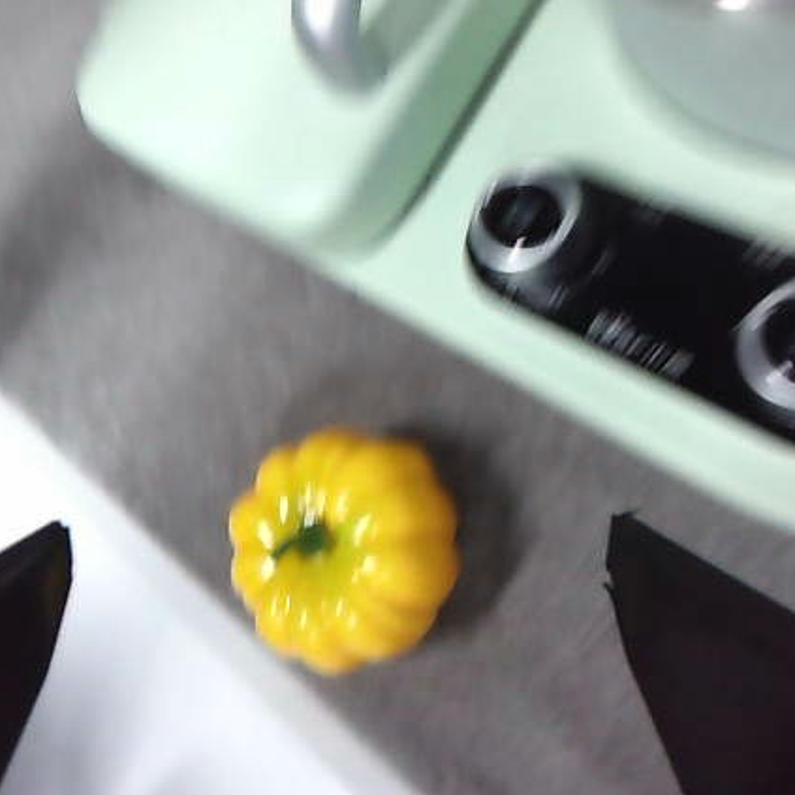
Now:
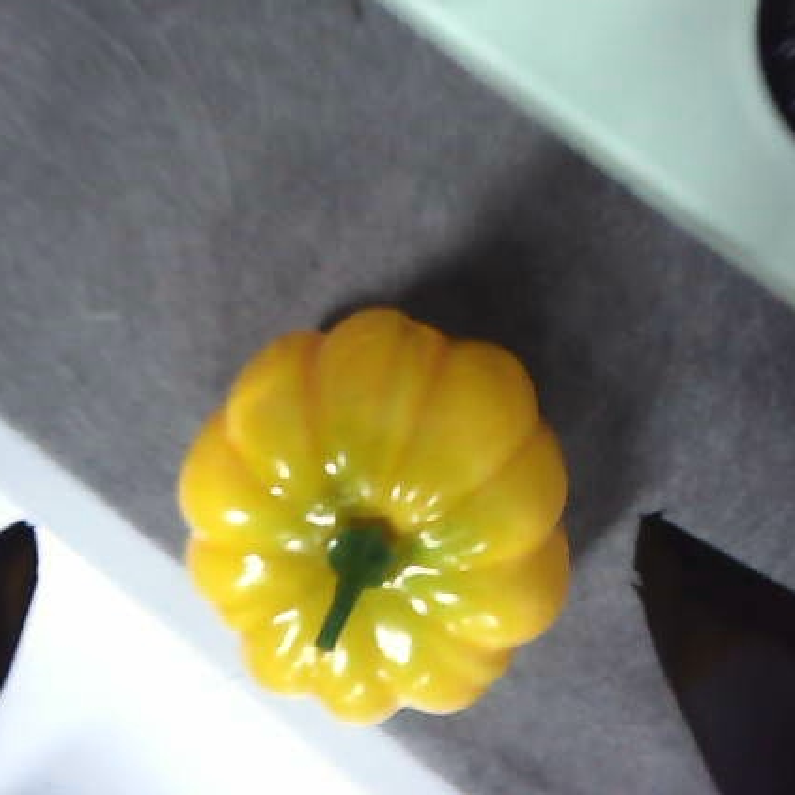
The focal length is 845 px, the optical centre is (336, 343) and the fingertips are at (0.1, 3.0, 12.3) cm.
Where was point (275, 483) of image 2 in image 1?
[276, 510]
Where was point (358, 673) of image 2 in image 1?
[314, 624]
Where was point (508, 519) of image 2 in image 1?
[390, 515]
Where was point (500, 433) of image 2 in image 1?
[386, 471]
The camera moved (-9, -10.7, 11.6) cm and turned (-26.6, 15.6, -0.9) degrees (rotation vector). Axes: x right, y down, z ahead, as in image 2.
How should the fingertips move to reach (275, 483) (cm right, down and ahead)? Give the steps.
In image 1: (276, 510)
Lens distortion: small
Without the rotation = (276, 510) rotated by (26.6, -15.6, 0.9) degrees = (27, 102)
Shift in y = 102 − 483 = -381 px
Pixels from centre = 102 − 343 = -241 px
Depth = (focal length × move down − pixels from centre × move ahead) ÷ shift = (845 × (-10.7) − (-241) × 11.6) ÷ (-381) = (-9041.5 − (-2795.6)) ÷ (-381) = -6245.9 ÷ (-381) = 16.4 cm
Right of the camera = (x − centre x) × depth ÷ focal length = (275 − 336) × 16.4 ÷ 845 = -1.2 cm
Down from the camera = (y − centre y) × depth ÷ focal length = (483 − 343) × 16.4 ÷ 845 = 2.7 cm
Offset = (right, down, depth) − fingertips = (-1.2, 2.7, 16.4) − (0.1, 3.0, 12.3) = (-1.3, -0.3, 4.1) cm
Between the fingers? no
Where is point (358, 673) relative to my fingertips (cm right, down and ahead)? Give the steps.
In image 1: (314, 624)
Lens distortion: small
Without the rotation = (314, 624) rotated by (26.6, -15.6, 0.9) degrees = (77, 220)
Shift in y = 220 − 673 = -453 px
Pixels from centre = 220 − 343 = -123 px
Depth = (focal length × move down − pixels from centre × move ahead) ÷ shift = (845 × (-10.7) − (-123) × 11.6) ÷ (-453) = (-9041.5 − (-1426.8)) ÷ (-453) = -7614.7 ÷ (-453) = 16.8 cm
Right of the camera = (x − centre x) × depth ÷ focal length = (358 − 336) × 16.8 ÷ 845 = 0.4 cm
Down from the camera = (y − centre y) × depth ÷ focal length = (673 − 343) × 16.8 ÷ 845 = 6.6 cm
Offset = (right, down, depth) − fingertips = (0.4, 6.6, 16.8) − (0.1, 3.0, 12.3) = (0.3, 3.6, 4.5) cm
Between the fingers? no
